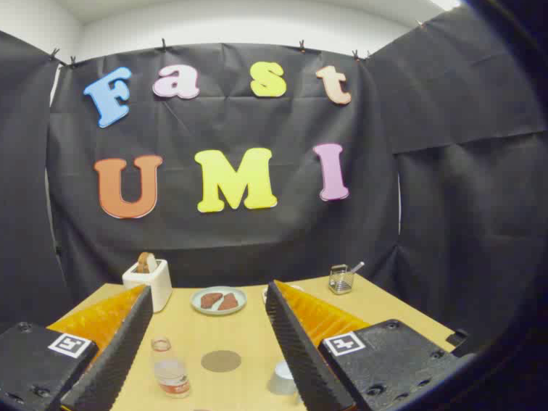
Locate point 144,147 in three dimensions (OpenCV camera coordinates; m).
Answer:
(-0.559, -0.299, 0.906)

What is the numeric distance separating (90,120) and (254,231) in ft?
3.31

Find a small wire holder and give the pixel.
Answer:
(341, 280)

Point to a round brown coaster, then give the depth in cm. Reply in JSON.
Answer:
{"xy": [219, 360], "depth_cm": 45.1}

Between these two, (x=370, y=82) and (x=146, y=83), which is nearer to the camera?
(x=146, y=83)

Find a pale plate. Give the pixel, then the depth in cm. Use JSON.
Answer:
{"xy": [218, 301], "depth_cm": 75.0}

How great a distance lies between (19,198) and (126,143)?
1.897ft

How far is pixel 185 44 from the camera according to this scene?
0.95 m

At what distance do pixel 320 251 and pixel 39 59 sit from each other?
1869 mm

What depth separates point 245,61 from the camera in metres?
1.05

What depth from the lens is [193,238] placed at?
954 millimetres

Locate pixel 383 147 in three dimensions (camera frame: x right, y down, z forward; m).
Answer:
(0.659, -0.362, 1.240)

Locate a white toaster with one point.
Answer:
[148,281]

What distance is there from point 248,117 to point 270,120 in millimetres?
108

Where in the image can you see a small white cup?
(282, 378)

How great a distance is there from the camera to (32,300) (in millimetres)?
525

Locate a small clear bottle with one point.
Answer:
(170, 367)

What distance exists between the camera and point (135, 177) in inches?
35.08

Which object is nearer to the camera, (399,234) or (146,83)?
(146,83)

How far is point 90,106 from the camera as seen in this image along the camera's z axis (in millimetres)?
814

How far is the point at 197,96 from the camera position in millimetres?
980

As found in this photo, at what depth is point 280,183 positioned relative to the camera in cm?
108.5

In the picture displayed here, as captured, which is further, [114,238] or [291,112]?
[291,112]
